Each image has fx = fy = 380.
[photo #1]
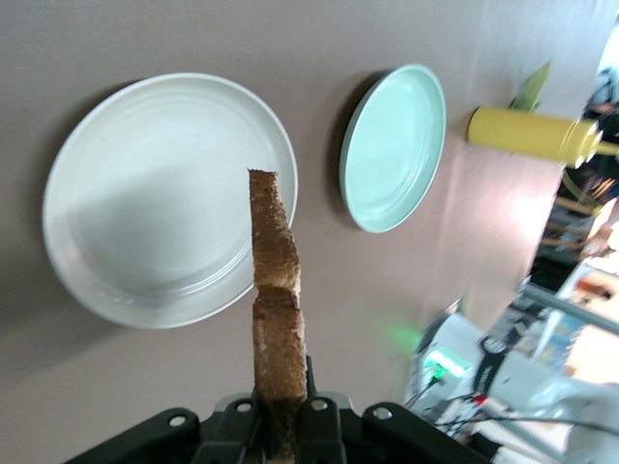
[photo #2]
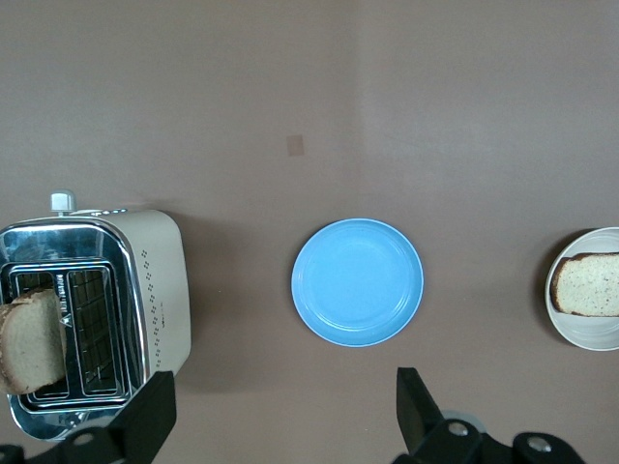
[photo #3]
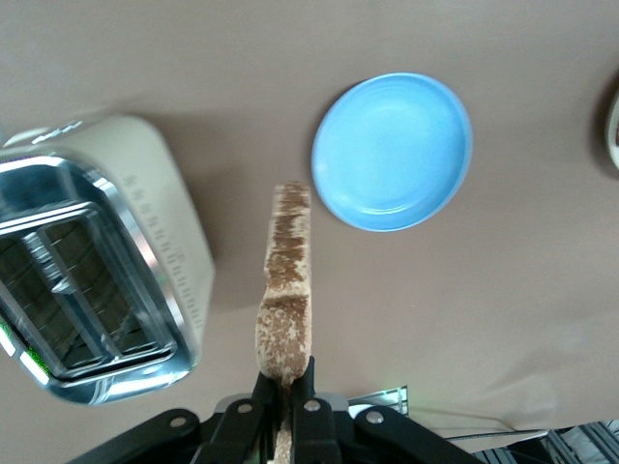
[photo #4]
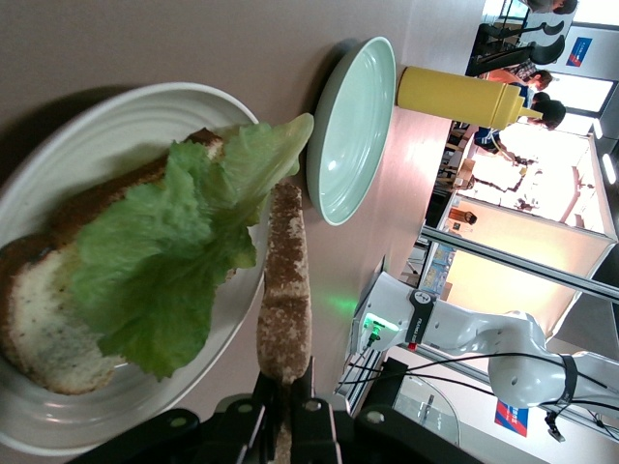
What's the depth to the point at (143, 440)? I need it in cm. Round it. About 10 cm
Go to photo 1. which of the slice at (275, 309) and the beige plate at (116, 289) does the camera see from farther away The beige plate
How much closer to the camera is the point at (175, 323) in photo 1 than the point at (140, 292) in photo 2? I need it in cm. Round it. 10 cm
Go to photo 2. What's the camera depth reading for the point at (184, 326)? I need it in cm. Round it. About 53 cm
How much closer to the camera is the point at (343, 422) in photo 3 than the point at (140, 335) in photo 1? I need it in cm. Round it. 20 cm
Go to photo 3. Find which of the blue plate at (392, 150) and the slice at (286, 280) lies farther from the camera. The blue plate
